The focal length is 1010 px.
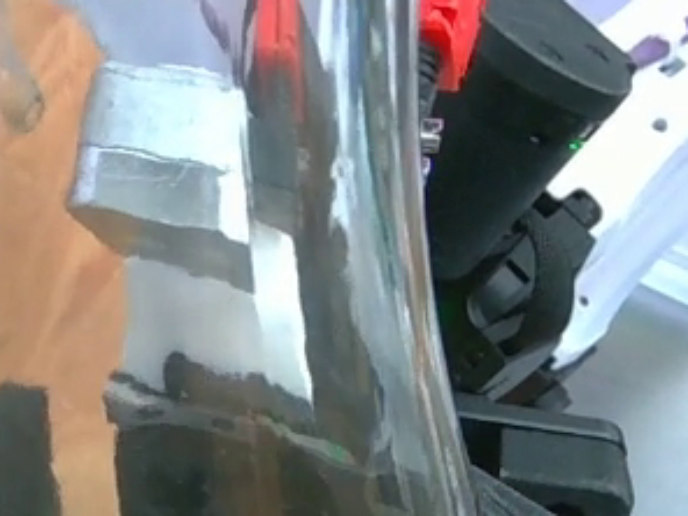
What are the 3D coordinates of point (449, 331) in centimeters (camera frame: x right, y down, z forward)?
(3.0, 2.2, 30.5)

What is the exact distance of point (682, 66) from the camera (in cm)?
35.8

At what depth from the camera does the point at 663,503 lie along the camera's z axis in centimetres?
74.2

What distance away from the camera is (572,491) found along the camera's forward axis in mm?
177

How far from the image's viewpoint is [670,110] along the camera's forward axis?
0.35 metres

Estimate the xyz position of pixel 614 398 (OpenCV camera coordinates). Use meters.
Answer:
(0.198, 0.107, 0.790)

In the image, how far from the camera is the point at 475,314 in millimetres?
303

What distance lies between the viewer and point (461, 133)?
0.778ft

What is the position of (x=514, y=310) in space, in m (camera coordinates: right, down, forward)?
(0.049, 0.016, 0.312)

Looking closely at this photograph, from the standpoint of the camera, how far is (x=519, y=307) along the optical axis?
312 millimetres

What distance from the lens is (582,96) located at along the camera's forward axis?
0.754 feet

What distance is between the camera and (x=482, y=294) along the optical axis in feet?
0.99
